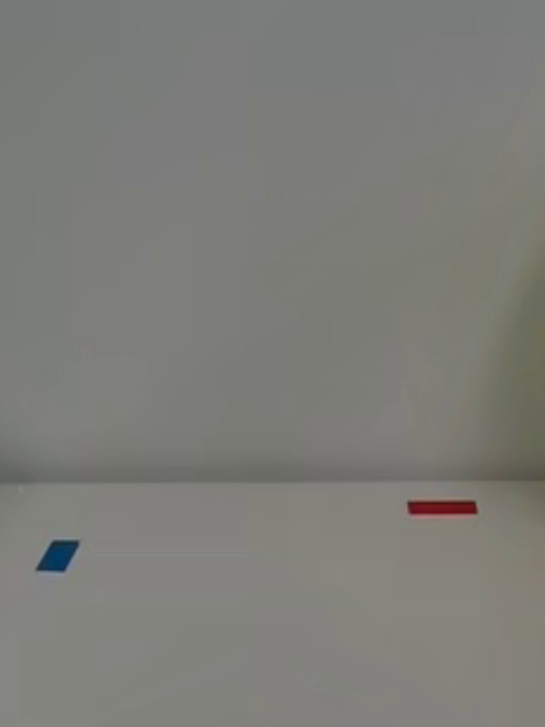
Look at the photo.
The distance between the lens and the spot at pixel (543, 183) is 585 mm.
The camera's distance to the spot at pixel (361, 72) comes out to 578 mm.
Relative to the camera, the spot at pixel (451, 131) sits at a depth of 582 mm.
The camera's distance to the spot at pixel (190, 425) comes out to 669 mm.
The depth of the spot at pixel (354, 375) is 641 mm.
